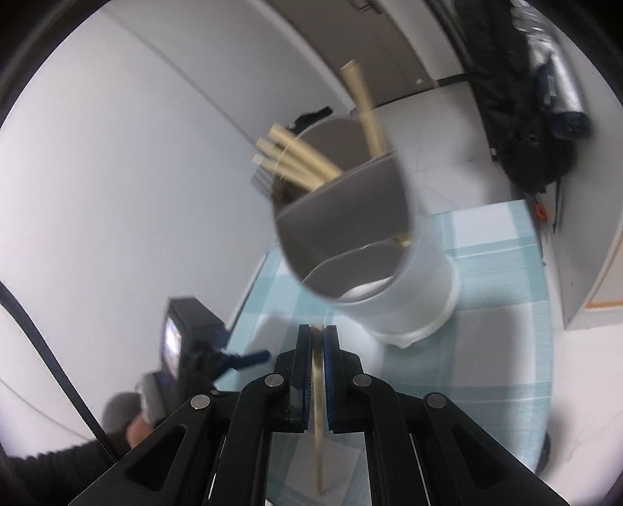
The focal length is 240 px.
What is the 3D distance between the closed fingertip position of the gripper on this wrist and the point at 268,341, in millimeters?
222

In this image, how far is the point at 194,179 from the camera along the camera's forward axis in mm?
969

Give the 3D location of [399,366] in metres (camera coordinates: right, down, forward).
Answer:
(0.075, 0.089, 0.204)

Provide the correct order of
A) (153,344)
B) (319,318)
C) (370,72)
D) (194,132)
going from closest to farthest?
1. (319,318)
2. (153,344)
3. (194,132)
4. (370,72)

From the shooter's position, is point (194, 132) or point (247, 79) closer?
point (194, 132)

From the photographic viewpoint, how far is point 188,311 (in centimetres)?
18.6

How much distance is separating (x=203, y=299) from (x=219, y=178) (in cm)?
59.8

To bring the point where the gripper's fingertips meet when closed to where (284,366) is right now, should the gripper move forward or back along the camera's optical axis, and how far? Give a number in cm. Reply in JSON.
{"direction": "back", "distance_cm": 3.4}

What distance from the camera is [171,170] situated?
2.898ft

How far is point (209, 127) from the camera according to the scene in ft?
3.312

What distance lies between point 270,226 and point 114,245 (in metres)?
0.825

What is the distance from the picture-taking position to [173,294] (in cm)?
89.3

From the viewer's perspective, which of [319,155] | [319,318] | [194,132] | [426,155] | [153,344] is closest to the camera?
[319,155]

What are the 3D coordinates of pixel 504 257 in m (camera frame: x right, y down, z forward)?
(0.186, -0.014, 0.189)

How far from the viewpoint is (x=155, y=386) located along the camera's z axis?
0.579ft

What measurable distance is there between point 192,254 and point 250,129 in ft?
2.671

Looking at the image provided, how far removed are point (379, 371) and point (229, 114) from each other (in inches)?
57.13

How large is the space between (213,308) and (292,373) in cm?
106.8

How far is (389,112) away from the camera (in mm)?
1701

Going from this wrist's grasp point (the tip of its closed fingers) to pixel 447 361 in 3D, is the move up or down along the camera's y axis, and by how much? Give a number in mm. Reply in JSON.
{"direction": "down", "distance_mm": 42}

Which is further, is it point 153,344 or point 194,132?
point 194,132

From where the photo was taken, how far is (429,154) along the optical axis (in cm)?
105.8

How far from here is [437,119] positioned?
1.207 meters

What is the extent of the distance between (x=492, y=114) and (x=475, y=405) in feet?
1.422

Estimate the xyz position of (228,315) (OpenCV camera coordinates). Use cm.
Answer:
(-43.4, 21.2, 108.7)

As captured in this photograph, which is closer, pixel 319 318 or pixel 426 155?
pixel 319 318

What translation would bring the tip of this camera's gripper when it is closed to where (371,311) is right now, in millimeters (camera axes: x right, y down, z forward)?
(37, -7, 40)
